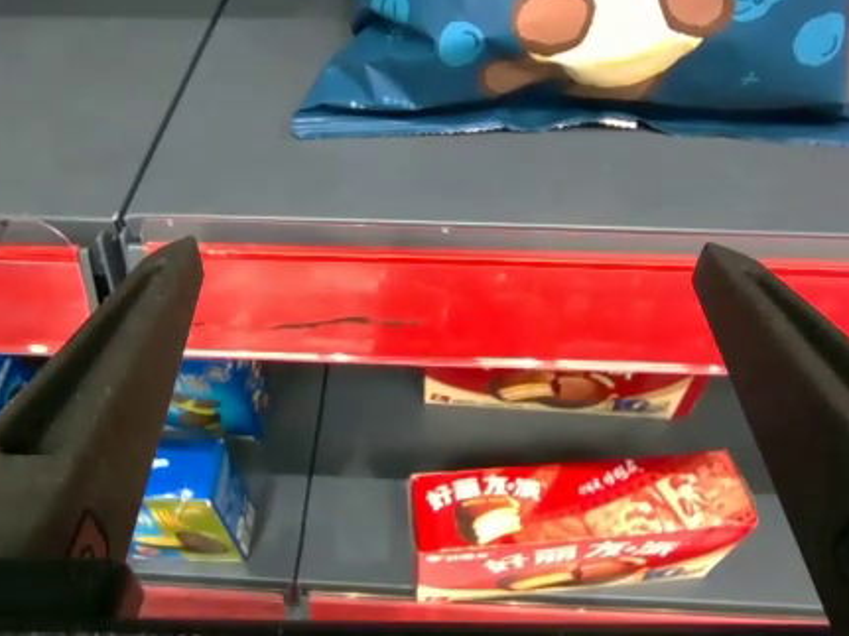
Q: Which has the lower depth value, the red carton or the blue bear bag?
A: the blue bear bag
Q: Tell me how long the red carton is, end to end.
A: approximately 0.246 m
